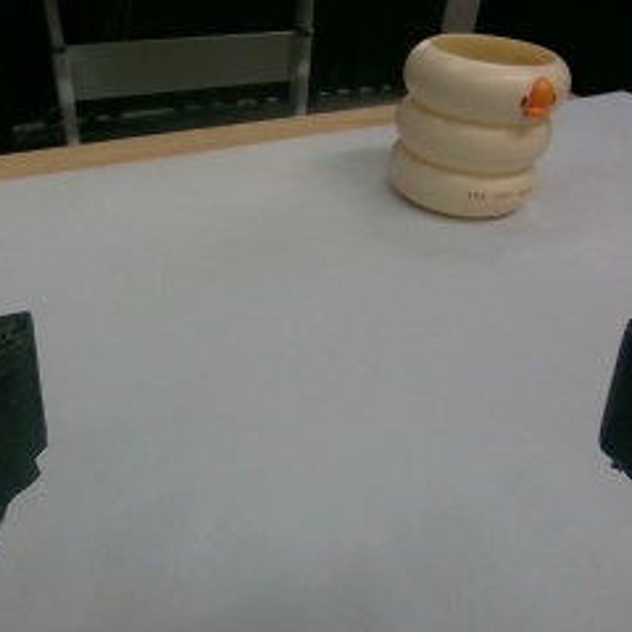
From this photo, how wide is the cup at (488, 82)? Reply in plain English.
The span of the cup at (488, 82) from edge to edge is 9.6 centimetres.
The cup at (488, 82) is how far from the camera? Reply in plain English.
Seen from the camera, the cup at (488, 82) lies at a depth of 33.1 centimetres.
